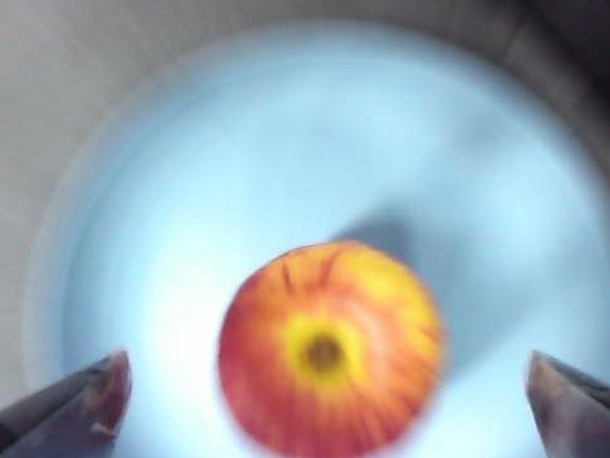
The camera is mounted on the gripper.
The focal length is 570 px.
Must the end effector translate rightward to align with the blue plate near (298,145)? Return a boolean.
false

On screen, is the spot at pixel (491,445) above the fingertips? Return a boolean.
false

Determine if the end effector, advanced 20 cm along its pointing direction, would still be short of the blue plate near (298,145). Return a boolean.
false

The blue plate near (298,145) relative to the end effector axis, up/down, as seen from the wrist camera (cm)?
3.4 cm up

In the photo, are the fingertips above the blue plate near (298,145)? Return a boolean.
false

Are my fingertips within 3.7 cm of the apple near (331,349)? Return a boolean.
true

